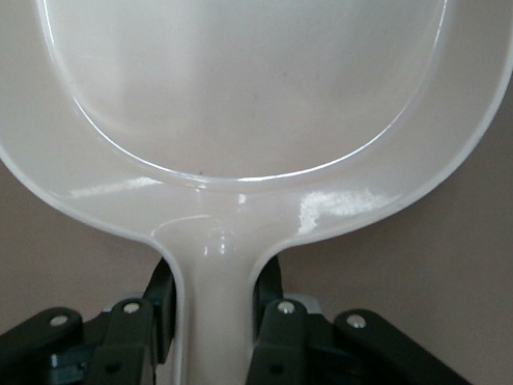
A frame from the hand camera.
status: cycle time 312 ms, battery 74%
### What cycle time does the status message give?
The status message gives a cycle time of 312 ms.

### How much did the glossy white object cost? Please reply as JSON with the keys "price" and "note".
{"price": null, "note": "The price can't be told from the photo."}

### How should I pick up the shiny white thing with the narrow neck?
Hold it firmly by the narrow part.

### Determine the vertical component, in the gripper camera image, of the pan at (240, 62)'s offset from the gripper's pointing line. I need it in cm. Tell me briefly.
Around 9.7 cm up, I think.

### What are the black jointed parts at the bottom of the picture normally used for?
Gripping and holding objects.

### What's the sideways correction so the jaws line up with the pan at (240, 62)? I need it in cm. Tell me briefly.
My estimate is 0.9 cm to the right.

